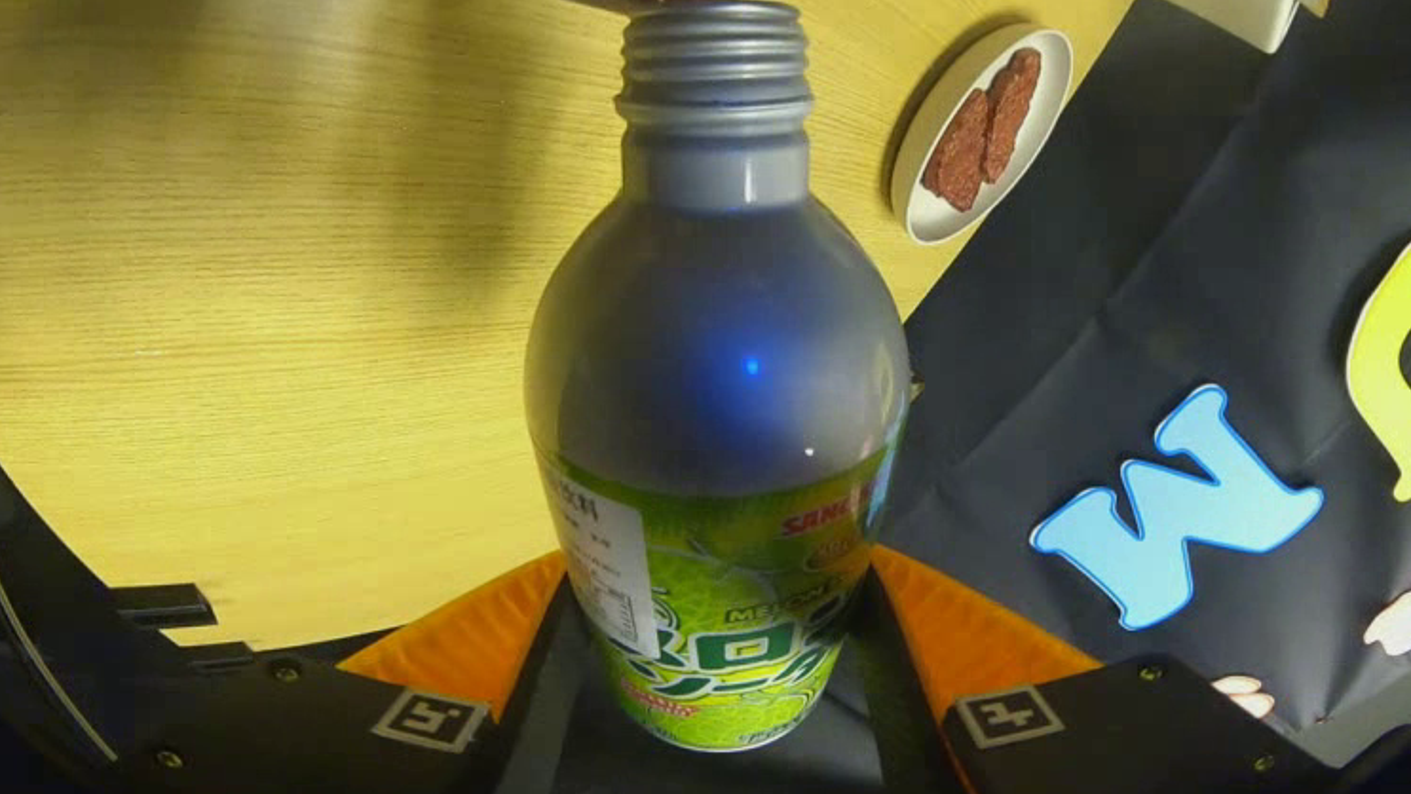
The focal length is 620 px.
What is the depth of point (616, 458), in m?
0.083
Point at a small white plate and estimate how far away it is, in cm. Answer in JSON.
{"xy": [927, 213], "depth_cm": 47.8}
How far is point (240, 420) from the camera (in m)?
0.249
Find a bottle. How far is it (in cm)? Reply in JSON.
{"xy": [716, 346], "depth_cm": 7.9}
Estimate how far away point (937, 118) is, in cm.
36.9
